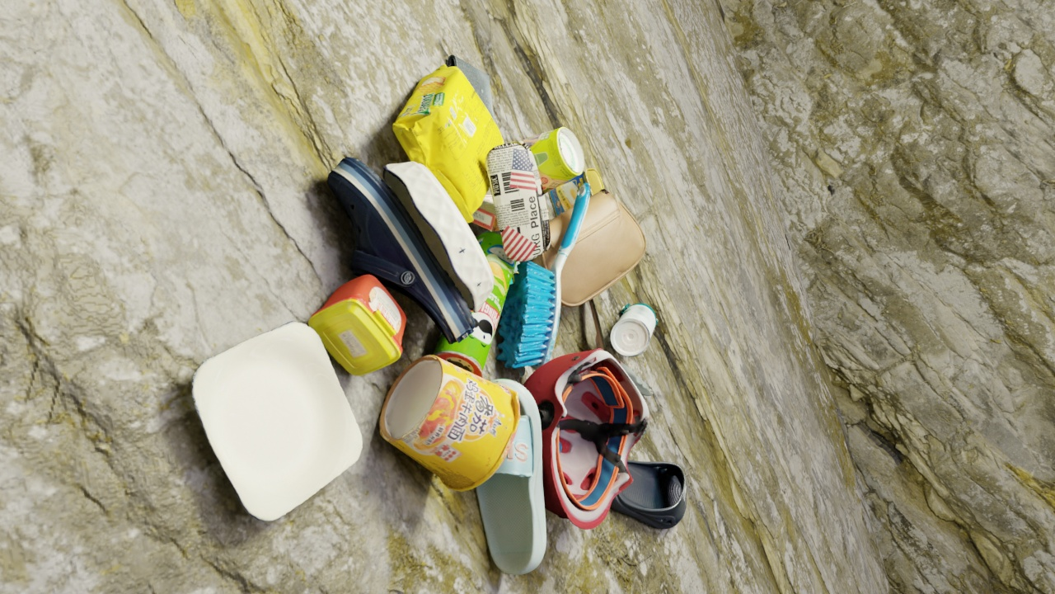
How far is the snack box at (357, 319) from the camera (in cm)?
83.7
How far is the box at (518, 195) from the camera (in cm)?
104.8
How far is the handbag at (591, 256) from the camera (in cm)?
124.7
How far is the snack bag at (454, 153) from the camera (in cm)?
105.1
